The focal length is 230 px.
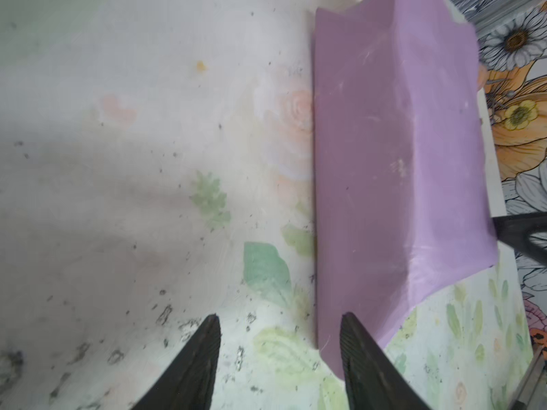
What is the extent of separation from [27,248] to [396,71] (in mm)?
206

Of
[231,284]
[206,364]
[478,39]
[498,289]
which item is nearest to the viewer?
[206,364]

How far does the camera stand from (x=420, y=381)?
0.24 metres

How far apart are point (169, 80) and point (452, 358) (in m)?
0.40

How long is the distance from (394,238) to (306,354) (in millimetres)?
104

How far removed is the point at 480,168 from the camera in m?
0.19

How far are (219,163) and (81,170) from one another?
0.227 feet

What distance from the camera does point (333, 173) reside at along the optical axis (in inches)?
6.64

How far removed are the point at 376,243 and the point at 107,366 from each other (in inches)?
5.83

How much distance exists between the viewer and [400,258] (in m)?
0.12

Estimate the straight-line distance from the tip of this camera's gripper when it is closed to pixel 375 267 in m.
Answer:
0.07

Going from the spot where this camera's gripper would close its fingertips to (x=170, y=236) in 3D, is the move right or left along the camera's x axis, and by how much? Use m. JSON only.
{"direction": "left", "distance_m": 0.060}

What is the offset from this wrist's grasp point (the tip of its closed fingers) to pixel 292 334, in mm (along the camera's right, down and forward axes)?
(11, 38, 71)

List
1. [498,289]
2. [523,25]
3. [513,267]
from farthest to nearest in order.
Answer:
[523,25], [513,267], [498,289]

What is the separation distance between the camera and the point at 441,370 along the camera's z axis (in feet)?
0.88

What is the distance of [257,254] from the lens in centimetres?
15.9

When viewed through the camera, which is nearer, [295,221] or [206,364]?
[206,364]

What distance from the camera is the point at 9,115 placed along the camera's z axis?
0.10m

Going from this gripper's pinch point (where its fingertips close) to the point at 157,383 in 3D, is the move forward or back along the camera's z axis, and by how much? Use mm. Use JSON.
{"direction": "back", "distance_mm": 31}

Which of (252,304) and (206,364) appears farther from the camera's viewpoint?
(252,304)

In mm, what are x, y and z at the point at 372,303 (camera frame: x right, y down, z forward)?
(57, 53, 133)

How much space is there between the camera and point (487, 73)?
0.56 meters

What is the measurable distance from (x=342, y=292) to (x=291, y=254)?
43 mm

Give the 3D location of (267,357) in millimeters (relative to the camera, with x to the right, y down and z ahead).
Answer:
(-3, 93, 154)

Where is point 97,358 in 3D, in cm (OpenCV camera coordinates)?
(-8.0, 6.5, 11.1)

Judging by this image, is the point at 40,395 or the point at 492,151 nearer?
the point at 40,395

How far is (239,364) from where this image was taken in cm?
14.4
